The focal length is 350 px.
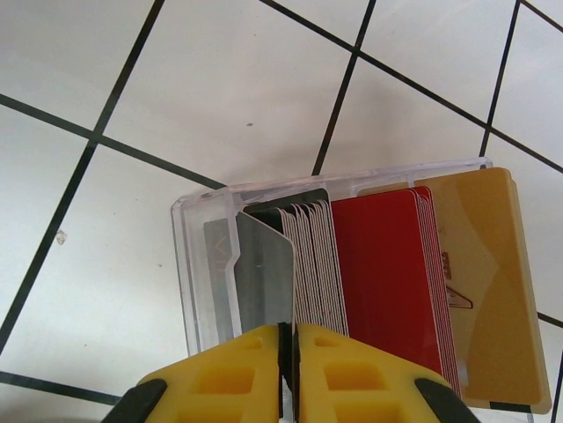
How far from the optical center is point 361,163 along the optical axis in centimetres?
18.8

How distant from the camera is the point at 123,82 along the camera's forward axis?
0.153 meters

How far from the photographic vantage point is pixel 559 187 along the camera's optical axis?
234mm

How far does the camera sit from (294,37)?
0.181 meters

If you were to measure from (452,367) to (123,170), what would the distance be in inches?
5.88

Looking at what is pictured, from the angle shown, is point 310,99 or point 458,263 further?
point 310,99

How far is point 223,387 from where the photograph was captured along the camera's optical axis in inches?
2.84

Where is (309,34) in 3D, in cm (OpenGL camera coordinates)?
(1.5, 9.6, -18.4)

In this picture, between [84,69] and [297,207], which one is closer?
[297,207]

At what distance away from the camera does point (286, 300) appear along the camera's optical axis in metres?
0.104

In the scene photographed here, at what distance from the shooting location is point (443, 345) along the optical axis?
11.7 centimetres

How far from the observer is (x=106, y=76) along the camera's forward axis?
0.496 feet

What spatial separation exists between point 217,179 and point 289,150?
0.130 ft

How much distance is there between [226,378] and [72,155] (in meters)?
0.121

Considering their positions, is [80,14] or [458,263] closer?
[458,263]

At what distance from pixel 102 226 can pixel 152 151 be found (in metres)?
0.039

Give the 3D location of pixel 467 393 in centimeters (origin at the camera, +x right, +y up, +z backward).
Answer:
(7.0, -6.7, -12.9)

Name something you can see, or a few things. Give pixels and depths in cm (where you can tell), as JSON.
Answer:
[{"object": "tan card", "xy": [479, 282], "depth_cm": 12.7}, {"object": "clear tray", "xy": [189, 265]}, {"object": "grey card", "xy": [264, 269], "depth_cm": 11.1}]
